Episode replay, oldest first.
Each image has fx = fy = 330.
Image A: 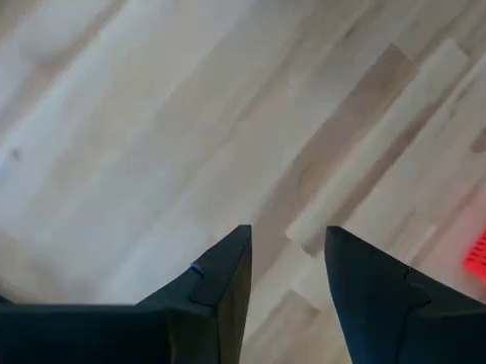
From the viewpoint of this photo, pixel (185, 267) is 33.9 cm away.
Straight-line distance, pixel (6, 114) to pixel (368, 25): 36.7 cm.
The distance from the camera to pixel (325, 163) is 34.1 cm.
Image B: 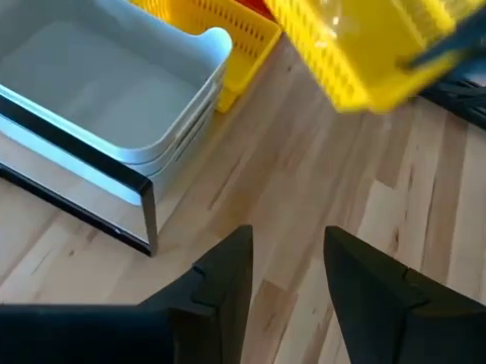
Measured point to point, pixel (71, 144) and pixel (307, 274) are 27.9 cm apart.
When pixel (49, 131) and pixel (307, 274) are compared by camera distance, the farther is pixel (307, 274).
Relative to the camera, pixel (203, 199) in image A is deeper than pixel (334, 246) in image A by 24.4 cm.
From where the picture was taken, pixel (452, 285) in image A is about 35.7 cm away.
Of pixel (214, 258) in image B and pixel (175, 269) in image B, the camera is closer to pixel (214, 258) in image B.
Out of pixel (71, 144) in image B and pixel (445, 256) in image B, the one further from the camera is pixel (445, 256) in image B.
